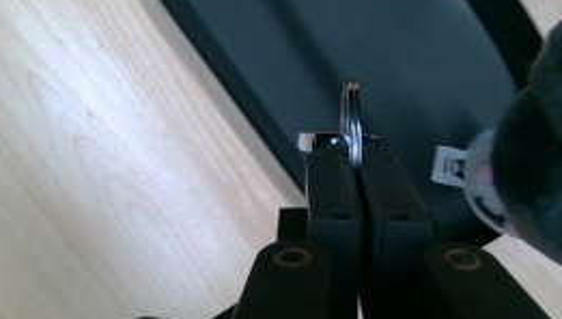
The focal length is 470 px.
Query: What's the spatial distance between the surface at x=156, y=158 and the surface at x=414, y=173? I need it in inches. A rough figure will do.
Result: Straight line: 6 inches.
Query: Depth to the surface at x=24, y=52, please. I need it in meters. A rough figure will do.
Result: It's about 0.29 meters away.
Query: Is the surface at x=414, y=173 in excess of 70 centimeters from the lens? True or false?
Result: false
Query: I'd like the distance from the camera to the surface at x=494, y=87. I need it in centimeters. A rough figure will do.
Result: Approximately 27 centimeters.
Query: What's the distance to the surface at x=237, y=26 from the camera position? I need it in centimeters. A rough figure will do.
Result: 28 centimeters, roughly.
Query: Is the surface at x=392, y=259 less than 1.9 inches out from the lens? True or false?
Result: false
